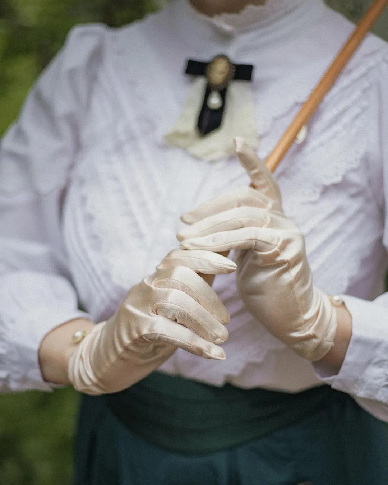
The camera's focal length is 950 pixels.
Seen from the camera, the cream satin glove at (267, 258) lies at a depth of 0.774m.
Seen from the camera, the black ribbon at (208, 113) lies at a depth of 0.874m.
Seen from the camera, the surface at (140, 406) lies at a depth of 0.918m.
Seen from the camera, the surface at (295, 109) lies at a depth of 0.862m.
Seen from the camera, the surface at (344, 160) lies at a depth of 0.843m.
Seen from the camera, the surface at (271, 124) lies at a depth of 0.863m.
